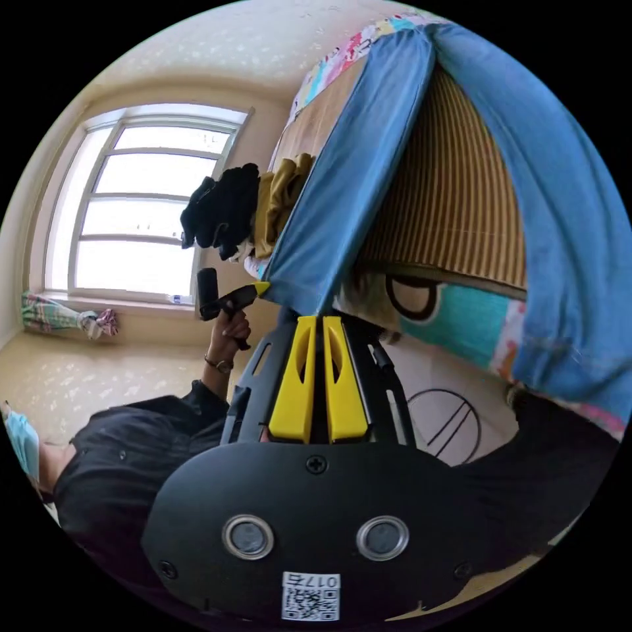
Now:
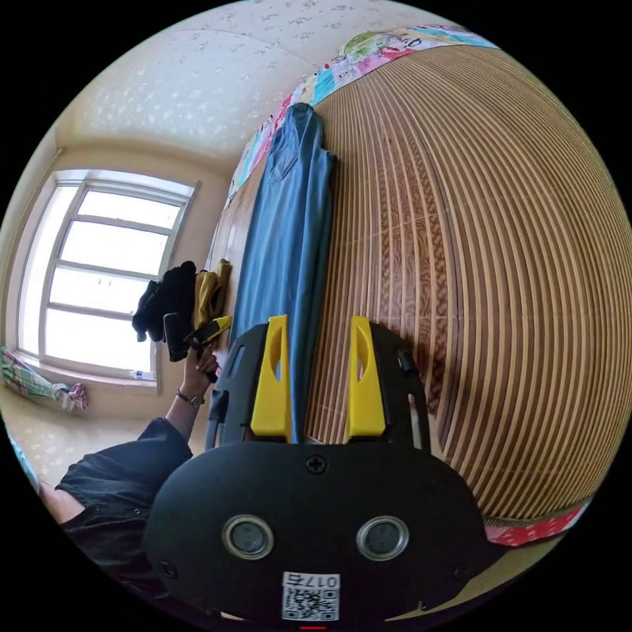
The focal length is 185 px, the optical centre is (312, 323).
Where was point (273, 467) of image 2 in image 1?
on the gripper
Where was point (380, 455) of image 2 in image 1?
on the gripper
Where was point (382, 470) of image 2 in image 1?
on the gripper
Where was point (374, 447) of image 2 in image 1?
on the gripper
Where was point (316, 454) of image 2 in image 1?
on the gripper
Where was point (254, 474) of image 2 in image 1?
on the gripper
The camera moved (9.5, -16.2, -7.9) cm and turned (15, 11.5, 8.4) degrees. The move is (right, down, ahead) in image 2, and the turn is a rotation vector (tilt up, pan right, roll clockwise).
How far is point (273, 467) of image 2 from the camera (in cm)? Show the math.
Same point in image 1: it moves with the camera, so can't triangulate
Depth by eye ≈ 4.3 cm
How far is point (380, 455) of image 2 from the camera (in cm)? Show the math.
Same point in image 1: it moves with the camera, so can't triangulate
Depth by eye ≈ 4.5 cm
